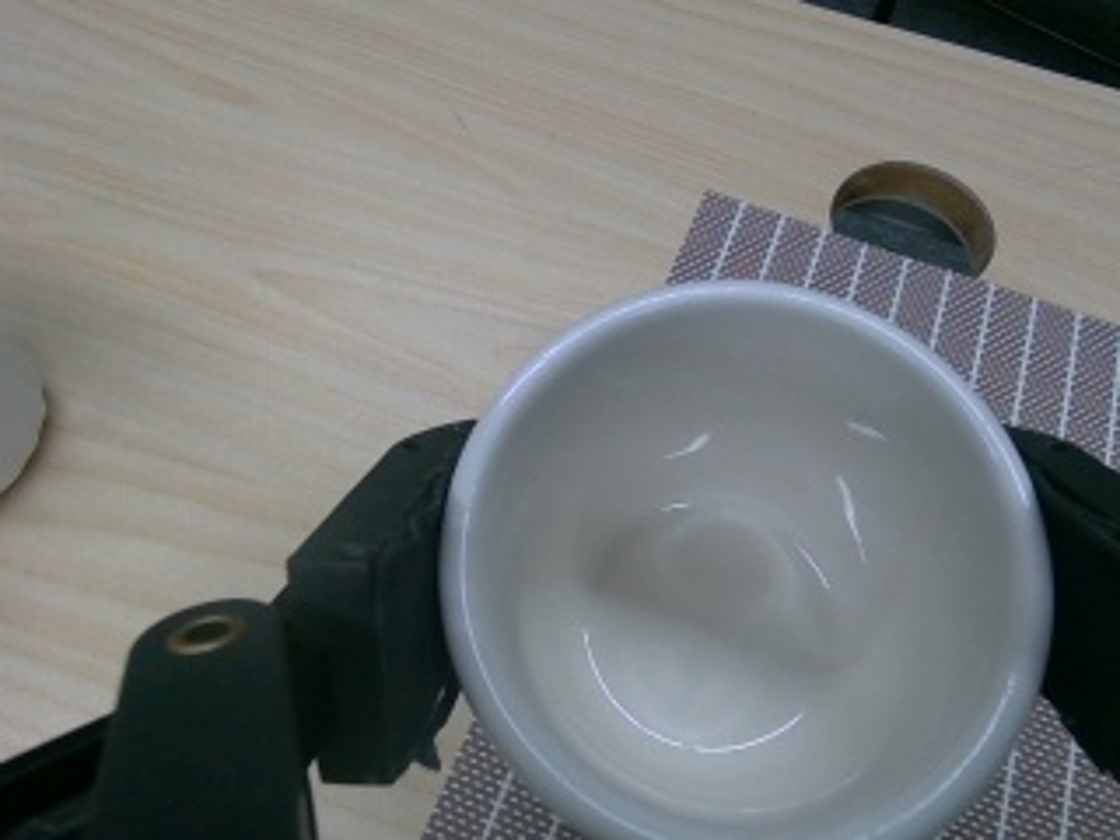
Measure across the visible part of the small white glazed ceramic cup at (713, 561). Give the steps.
Actual size ~ 6.3 cm
Endpoints: (442, 561), (1044, 561)
Size in pixels = 1044 - 442 = 602 px
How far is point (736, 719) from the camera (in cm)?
9.4
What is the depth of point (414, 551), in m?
0.073
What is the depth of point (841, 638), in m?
0.095
